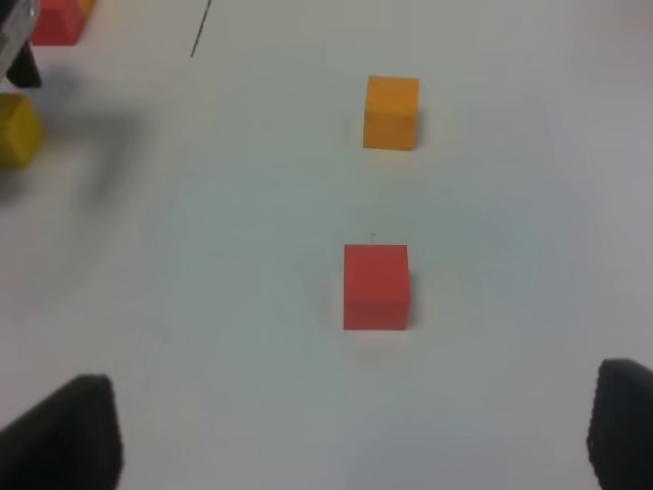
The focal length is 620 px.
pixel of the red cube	(377,287)
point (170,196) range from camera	468 millimeters
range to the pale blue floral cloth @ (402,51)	not in frame
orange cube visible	yes
